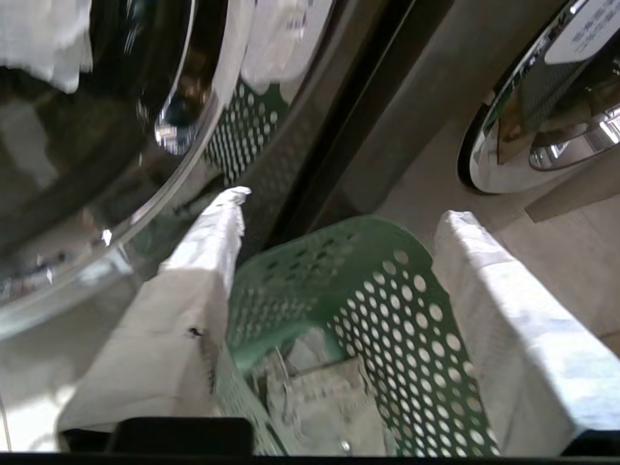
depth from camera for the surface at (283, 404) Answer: 56.9 cm
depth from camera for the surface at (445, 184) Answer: 55.3 cm
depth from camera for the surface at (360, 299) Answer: 61.0 cm
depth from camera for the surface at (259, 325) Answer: 65.4 cm
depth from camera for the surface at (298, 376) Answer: 59.0 cm
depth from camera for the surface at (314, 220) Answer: 48.5 cm
